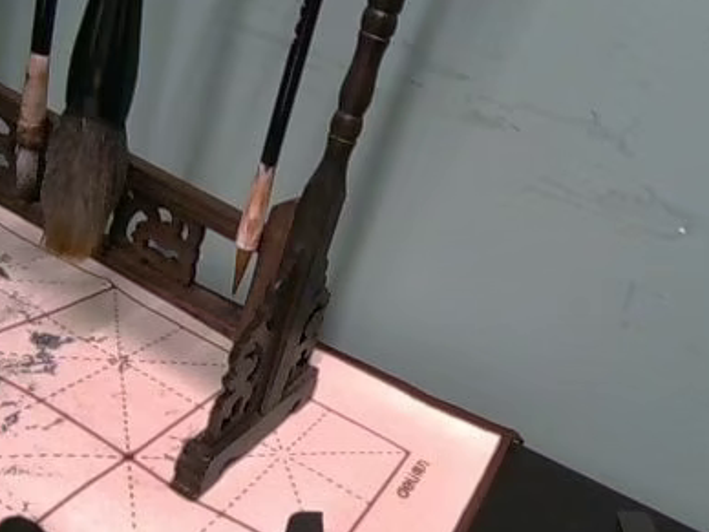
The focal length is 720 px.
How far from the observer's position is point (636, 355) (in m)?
0.391

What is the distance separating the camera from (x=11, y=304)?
0.399 m

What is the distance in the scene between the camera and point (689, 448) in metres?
0.393

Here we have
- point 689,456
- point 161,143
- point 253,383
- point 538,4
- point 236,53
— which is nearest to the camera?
point 253,383

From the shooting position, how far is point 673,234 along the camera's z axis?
366 mm

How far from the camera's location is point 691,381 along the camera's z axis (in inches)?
15.07

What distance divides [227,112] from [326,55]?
0.074 m

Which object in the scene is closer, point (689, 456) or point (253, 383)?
point (253, 383)

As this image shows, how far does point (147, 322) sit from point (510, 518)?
0.227 metres

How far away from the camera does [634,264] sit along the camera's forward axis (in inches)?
14.89

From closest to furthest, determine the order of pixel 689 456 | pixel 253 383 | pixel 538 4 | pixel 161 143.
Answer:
1. pixel 253 383
2. pixel 538 4
3. pixel 689 456
4. pixel 161 143

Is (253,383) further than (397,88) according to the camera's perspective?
No

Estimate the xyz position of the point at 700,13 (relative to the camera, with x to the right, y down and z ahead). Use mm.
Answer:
(166, -121, 334)

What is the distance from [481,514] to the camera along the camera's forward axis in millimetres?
350

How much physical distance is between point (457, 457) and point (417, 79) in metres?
0.209

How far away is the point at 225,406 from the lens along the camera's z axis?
30.8cm

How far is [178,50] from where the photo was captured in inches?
17.68

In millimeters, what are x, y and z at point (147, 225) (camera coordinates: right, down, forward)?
(-96, -18, 352)

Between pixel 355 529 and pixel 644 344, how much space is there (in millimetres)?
191

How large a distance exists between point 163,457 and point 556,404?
8.82 inches

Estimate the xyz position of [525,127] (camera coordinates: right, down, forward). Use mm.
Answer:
(92, -74, 382)

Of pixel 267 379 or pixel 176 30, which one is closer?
pixel 267 379

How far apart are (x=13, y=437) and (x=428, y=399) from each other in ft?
0.710
